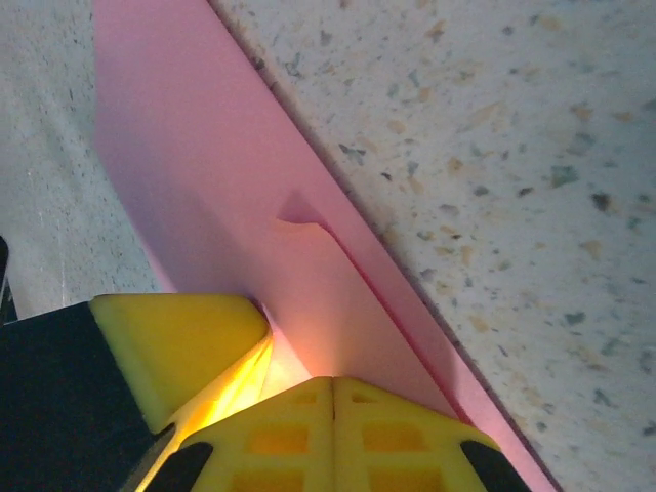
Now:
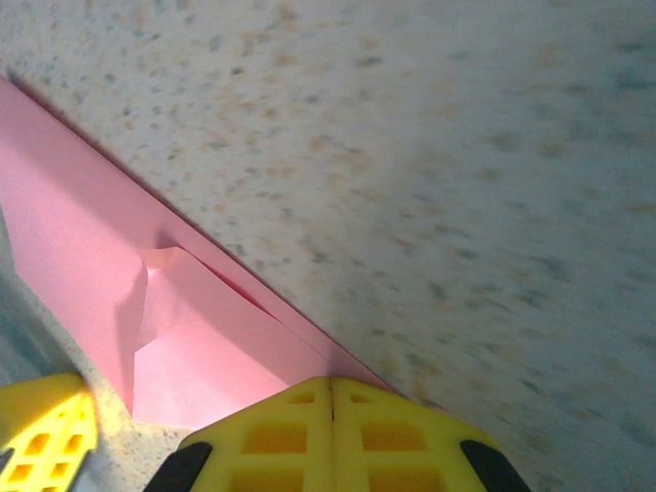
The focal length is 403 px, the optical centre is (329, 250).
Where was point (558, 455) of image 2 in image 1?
out of view
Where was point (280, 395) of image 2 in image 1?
moved
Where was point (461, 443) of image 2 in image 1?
on the gripper
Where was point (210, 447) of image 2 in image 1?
on the gripper
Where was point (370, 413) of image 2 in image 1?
on the gripper
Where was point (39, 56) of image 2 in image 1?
out of view
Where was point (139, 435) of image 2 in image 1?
hidden
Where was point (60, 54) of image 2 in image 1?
out of view
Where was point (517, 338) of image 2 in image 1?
out of view
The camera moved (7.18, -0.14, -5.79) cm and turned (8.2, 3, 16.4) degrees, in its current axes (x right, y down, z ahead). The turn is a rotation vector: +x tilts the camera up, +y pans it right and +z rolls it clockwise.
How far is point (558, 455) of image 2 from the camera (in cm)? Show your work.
Same point in image 1: out of view, so can't triangulate
Depth ≈ 6.6 cm
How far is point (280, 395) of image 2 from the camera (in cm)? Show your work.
Same point in image 1: it moved, so can't triangulate
Depth ≈ 8.1 cm
